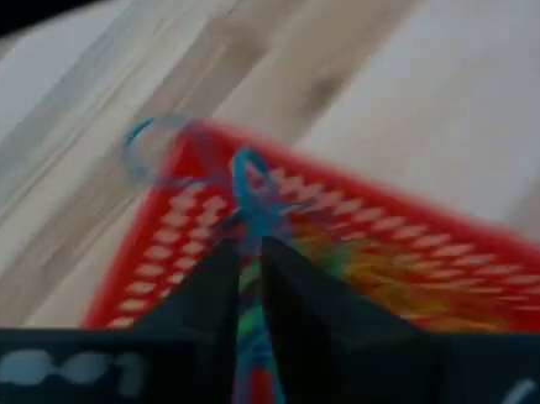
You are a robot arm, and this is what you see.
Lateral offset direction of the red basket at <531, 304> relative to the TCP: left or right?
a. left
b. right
b. right

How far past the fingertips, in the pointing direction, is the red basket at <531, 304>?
1.4 in.

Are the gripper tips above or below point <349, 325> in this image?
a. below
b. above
b. above

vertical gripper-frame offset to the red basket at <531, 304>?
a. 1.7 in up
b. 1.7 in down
b. 1.7 in down

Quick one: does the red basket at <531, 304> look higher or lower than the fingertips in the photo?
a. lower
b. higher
a. lower

